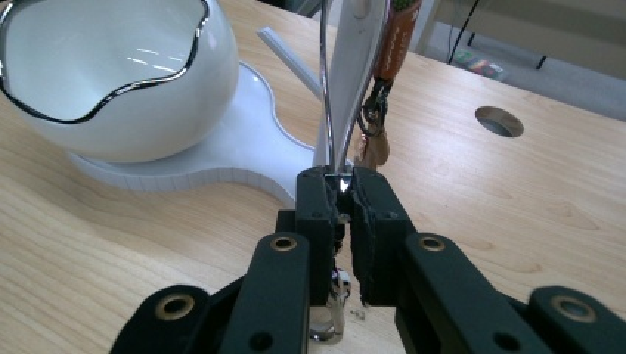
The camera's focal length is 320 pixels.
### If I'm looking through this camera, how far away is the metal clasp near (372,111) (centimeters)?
17.3

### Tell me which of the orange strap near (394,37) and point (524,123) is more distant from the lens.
point (524,123)

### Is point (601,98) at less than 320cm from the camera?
yep

